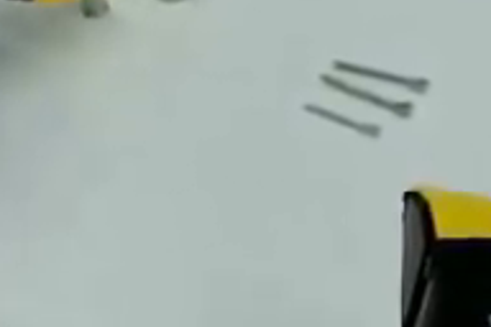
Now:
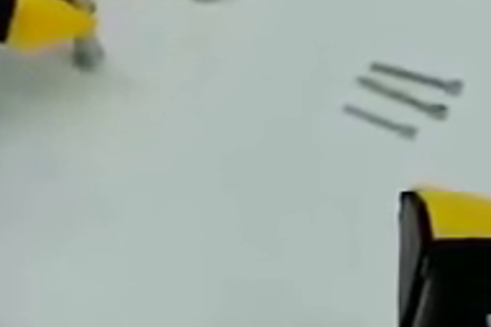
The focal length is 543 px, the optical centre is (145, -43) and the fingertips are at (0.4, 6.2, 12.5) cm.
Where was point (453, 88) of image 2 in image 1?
[419, 85]
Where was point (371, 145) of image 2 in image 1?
[337, 144]
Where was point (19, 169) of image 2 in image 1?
out of view
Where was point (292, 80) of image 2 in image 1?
[259, 79]
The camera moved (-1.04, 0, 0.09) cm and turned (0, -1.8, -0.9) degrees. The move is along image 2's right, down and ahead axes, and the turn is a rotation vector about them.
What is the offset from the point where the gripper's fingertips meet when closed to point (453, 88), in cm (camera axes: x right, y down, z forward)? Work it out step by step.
Match in image 1: (419, 85)
Lens distortion: too large to triangulate
Estimated depth ≈ 24.2 cm
Right of the camera ≈ 15.9 cm
Down from the camera ≈ 6.7 cm
From the fingertips = (right, down, depth) - fingertips = (15.9, 6.7, 24.2) - (0.4, 6.2, 12.5) = (15.5, 0.5, 11.7) cm
If I closed now, would that point be between the fingertips? no
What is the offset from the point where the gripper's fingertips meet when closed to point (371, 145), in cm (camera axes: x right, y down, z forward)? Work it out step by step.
Match in image 1: (337, 144)
Lens distortion: too large to triangulate
Estimated depth ≈ 22.4 cm
Right of the camera ≈ 10.4 cm
Down from the camera ≈ 8.7 cm
From the fingertips = (right, down, depth) - fingertips = (10.4, 8.7, 22.4) - (0.4, 6.2, 12.5) = (10.0, 2.5, 9.9) cm
If I closed now, would that point be between the fingertips? no
